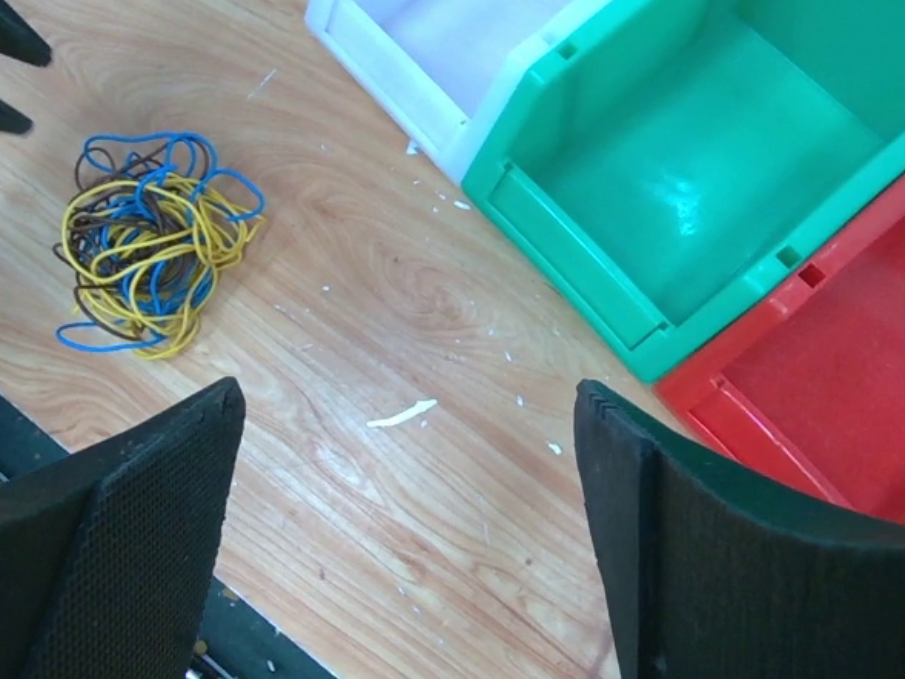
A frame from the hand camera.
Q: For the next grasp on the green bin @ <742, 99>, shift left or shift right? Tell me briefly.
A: For alignment with the green bin @ <742, 99>, the direction of travel is right.
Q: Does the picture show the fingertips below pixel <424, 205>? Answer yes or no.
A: Yes.
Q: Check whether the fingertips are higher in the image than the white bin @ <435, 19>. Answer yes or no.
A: No.
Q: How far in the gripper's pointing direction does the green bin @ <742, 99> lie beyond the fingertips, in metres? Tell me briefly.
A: Looking down the gripper's axis, the fingertips are behind the green bin @ <742, 99> by 0.206 m.
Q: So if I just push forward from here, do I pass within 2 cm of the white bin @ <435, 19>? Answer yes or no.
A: no
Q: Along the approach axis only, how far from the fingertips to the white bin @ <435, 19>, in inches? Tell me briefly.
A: The gripper's remaining advance to be level with the white bin @ <435, 19> is 10.5 in.
